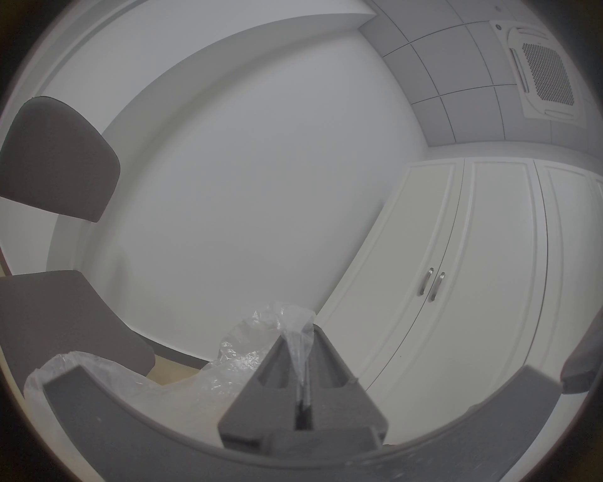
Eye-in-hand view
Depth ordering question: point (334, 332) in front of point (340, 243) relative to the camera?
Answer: yes
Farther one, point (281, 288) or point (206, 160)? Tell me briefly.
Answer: Comparing point (206, 160) and point (281, 288), the more distant object is point (281, 288).
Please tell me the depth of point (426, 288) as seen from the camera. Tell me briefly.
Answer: The camera is separated from point (426, 288) by 0.47 meters.
